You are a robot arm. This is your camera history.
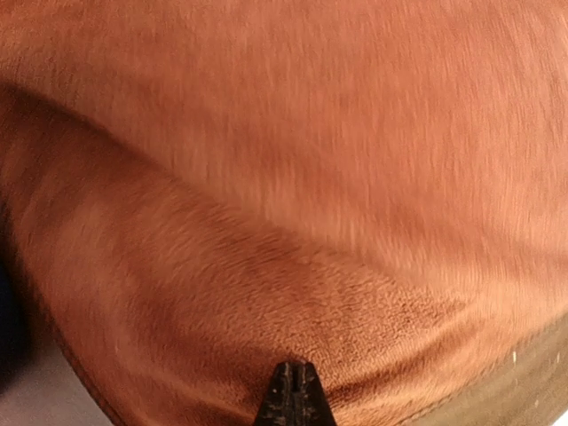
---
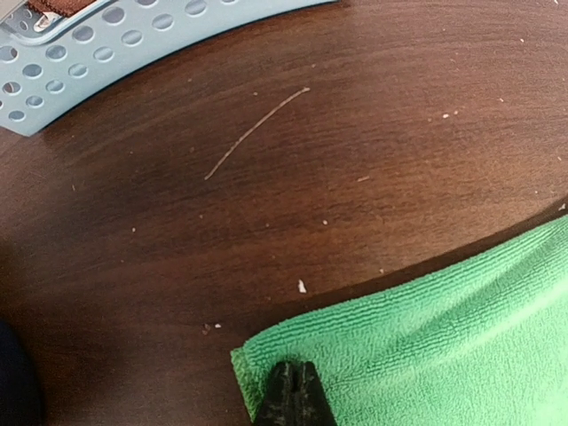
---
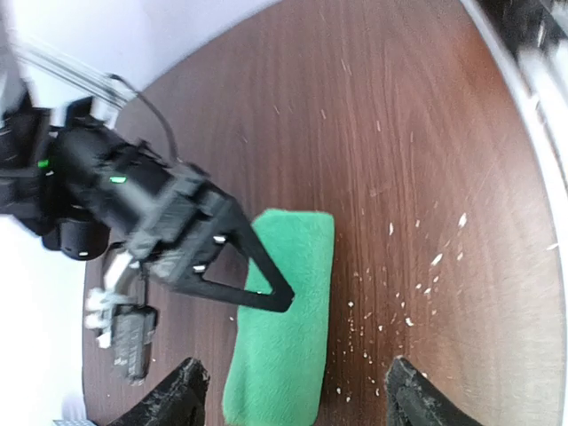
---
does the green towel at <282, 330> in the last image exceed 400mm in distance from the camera nope
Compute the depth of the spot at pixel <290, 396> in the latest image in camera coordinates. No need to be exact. Roughly 159mm from the viewpoint.
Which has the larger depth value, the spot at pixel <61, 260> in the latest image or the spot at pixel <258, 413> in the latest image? The spot at pixel <61, 260> in the latest image is more distant.
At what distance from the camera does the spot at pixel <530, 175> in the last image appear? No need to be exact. It's 162mm away.
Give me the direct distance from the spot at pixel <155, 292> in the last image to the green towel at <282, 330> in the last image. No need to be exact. Straight line: 230mm.
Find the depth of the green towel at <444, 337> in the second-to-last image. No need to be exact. Close to 89mm.
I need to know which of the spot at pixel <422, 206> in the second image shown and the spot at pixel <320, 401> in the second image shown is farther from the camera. That's the spot at pixel <422, 206> in the second image shown.
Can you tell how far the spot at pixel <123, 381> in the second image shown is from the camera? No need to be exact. Around 103mm.
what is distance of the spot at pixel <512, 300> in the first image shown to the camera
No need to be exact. 99mm, roughly.
